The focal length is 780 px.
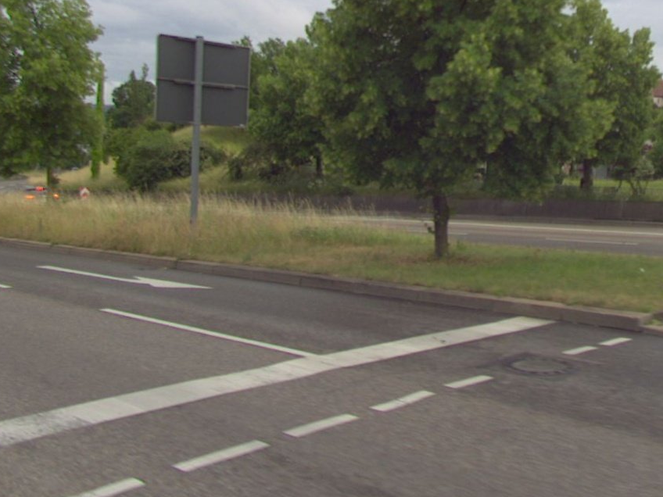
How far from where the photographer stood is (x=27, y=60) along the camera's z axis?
24.9 metres

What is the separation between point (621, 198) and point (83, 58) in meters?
22.1

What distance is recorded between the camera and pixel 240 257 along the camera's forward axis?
625 inches

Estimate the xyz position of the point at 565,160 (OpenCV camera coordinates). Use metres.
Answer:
(4.14, -1.49, 13.35)

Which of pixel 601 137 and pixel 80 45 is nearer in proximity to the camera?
pixel 601 137

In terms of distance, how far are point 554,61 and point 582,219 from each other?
22490mm

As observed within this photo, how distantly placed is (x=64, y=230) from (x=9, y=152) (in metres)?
6.58

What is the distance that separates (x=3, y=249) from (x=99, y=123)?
6113 mm

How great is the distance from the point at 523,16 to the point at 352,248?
7.87m

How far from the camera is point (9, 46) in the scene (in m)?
24.5

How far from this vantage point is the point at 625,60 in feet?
101

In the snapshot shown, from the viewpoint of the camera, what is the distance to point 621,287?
10.6 m

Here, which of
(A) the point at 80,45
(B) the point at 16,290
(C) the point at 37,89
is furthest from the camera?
(A) the point at 80,45

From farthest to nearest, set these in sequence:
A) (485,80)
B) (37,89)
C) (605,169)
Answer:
(605,169), (37,89), (485,80)

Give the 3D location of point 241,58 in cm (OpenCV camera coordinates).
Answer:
(-204, -420, 1788)

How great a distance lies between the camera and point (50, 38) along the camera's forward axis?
24952mm

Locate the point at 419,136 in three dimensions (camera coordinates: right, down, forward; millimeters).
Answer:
(1671, -2066, 14664)

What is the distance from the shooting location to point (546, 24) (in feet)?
38.2

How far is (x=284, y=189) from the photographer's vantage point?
49941 mm

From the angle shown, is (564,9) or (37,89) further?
(37,89)

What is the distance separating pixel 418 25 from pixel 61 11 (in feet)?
49.7

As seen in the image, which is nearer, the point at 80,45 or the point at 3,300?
the point at 3,300

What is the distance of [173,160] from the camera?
62.1 m
